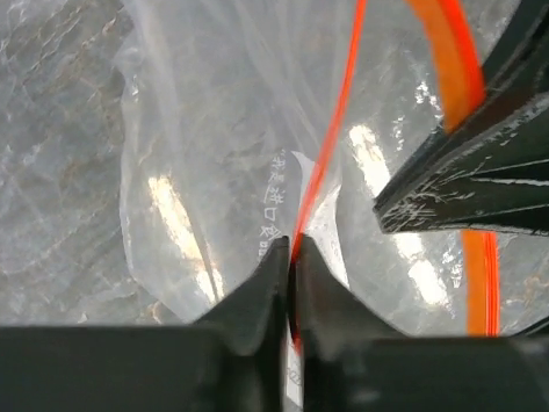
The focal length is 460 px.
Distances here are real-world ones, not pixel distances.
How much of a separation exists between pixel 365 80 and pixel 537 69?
9.33 inches

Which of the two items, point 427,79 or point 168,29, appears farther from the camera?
point 427,79

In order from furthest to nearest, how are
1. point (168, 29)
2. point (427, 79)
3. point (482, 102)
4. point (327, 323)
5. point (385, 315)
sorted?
point (385, 315)
point (427, 79)
point (168, 29)
point (482, 102)
point (327, 323)

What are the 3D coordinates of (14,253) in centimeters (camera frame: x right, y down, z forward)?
(-18.8, 3.4, 33.8)

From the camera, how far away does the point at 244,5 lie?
324 mm

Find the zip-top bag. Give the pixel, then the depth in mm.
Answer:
(211, 84), 331 mm

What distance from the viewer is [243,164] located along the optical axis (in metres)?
0.343

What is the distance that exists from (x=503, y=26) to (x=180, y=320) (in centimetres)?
34.2

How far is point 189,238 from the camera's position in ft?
1.143

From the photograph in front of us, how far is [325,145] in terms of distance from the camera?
34.6 cm

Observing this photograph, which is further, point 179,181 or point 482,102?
point 179,181

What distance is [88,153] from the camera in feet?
1.087

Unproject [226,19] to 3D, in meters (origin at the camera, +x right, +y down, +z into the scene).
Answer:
(-0.034, -0.134, 0.324)

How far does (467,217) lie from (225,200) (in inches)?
8.52

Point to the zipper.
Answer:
(439, 27)

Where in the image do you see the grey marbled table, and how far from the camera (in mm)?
(13, 144), 325 mm

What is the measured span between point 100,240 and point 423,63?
0.278 meters

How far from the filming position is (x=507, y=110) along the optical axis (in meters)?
0.119

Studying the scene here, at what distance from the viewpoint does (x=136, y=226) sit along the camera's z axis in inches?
13.51

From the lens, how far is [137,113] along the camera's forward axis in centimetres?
33.0
